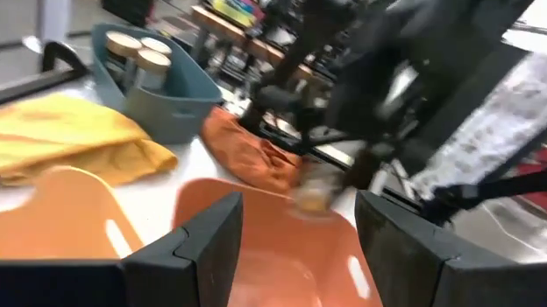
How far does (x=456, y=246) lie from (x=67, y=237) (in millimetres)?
381

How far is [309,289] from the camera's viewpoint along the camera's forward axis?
45.4cm

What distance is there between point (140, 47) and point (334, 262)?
1.865 ft

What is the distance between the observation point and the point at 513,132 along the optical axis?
2583mm

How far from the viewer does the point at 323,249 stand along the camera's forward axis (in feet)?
1.527

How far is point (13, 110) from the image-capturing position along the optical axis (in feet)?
1.336

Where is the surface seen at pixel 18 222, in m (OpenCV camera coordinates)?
(-0.257, 0.070, 0.285)

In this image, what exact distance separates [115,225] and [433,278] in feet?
0.988

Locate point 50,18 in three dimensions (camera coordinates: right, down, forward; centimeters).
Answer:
(-168.3, -101.9, 214.4)

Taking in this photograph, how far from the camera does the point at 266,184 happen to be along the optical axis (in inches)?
22.83

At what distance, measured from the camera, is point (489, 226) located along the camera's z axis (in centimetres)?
373.0

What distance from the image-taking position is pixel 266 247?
0.467 m

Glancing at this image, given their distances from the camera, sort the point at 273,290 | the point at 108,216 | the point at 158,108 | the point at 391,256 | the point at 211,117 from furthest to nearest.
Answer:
the point at 211,117, the point at 158,108, the point at 273,290, the point at 108,216, the point at 391,256

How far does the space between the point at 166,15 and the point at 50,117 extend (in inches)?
180.03

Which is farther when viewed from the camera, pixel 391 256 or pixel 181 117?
pixel 181 117

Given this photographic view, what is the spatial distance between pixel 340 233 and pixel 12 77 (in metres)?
2.297

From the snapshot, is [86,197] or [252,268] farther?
[252,268]

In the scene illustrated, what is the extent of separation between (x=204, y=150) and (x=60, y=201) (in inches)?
13.27

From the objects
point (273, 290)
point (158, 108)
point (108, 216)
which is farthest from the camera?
point (158, 108)

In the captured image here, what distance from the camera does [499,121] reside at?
9.154 feet

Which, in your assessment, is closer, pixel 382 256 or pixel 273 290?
pixel 382 256

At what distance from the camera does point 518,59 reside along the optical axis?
301.6cm

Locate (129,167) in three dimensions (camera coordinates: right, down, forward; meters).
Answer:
(-0.238, 0.023, 0.468)
